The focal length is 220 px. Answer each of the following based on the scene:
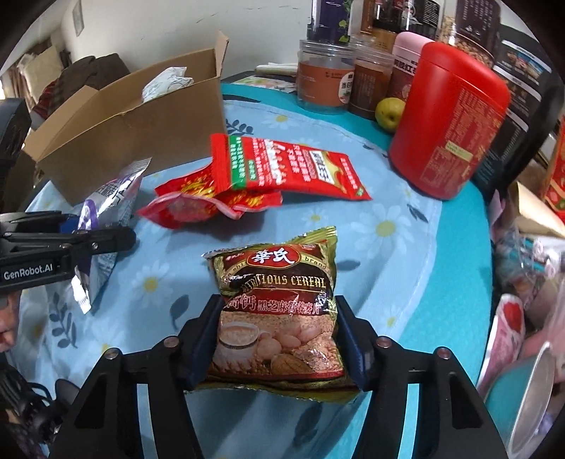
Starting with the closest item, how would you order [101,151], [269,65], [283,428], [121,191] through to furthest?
1. [283,428]
2. [121,191]
3. [101,151]
4. [269,65]

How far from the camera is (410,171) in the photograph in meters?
0.182

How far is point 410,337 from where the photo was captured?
4.42 inches

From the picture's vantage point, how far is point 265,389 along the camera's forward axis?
77 millimetres

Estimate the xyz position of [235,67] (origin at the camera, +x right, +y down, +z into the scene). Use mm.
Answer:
(-129, -512, 481)

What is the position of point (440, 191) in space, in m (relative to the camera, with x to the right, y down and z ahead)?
(0.162, -0.050, 0.171)

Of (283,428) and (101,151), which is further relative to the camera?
(101,151)

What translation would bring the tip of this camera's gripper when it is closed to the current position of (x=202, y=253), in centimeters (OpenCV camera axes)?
(-5.6, -2.8, 2.2)

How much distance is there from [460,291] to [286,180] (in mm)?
164

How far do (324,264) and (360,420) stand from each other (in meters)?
0.098

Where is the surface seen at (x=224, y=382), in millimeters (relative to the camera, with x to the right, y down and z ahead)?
(-24, 63, 80)

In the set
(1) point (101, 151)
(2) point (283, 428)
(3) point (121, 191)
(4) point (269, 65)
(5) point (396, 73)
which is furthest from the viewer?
(4) point (269, 65)

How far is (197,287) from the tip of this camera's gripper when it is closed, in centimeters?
5.7

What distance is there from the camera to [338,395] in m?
0.075

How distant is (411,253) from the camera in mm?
136

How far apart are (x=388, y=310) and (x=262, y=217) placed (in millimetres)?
112

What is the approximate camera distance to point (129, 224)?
16.5cm

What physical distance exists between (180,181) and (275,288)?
123mm

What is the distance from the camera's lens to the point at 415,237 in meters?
0.145

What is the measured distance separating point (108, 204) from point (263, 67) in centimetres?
45.3

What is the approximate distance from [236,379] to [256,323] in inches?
1.06

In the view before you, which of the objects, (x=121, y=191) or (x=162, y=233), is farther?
(x=162, y=233)

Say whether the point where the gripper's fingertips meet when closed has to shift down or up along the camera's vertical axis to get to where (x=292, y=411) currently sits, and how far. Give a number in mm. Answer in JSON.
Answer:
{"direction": "down", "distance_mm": 57}

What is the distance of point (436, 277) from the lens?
0.134m

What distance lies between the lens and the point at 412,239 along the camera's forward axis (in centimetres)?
14.2

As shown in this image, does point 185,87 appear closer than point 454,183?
Yes

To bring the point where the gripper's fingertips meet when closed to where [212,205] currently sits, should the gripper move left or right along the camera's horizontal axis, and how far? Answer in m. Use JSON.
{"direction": "left", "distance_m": 0.041}
